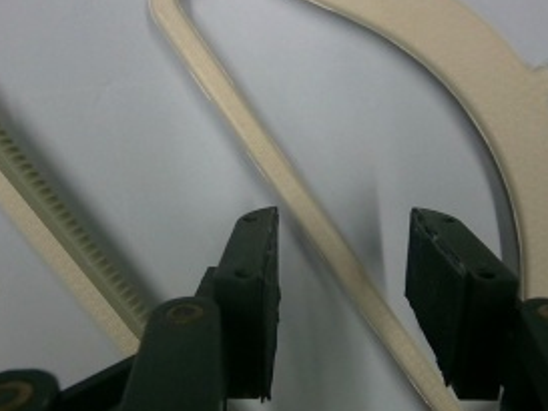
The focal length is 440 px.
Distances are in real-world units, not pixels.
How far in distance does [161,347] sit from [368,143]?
0.075 m

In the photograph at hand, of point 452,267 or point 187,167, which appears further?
point 187,167

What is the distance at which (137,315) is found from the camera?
0.394 ft

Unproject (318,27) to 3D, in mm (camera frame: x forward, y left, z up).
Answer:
(112, -12, 46)

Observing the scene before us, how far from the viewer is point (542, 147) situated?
112mm

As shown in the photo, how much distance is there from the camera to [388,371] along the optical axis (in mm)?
121

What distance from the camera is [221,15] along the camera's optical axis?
11.3 centimetres

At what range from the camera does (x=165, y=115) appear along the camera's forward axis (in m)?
0.116

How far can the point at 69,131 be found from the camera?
0.385 feet

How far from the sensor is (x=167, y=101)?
0.379 feet

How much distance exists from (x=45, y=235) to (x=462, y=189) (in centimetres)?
11.1

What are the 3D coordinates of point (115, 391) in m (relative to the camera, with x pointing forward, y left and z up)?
(0.066, 0.024, -0.028)

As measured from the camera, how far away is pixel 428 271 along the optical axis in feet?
0.273

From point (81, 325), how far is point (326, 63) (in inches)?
3.81

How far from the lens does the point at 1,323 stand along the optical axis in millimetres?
123

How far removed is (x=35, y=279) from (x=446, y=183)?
114 millimetres

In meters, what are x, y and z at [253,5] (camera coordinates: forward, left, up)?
(0.113, 0.005, 0.051)

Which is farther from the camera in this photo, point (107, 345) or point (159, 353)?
point (107, 345)

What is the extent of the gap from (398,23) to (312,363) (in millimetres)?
95

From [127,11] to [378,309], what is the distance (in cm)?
10.2

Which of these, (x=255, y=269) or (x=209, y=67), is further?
(x=209, y=67)
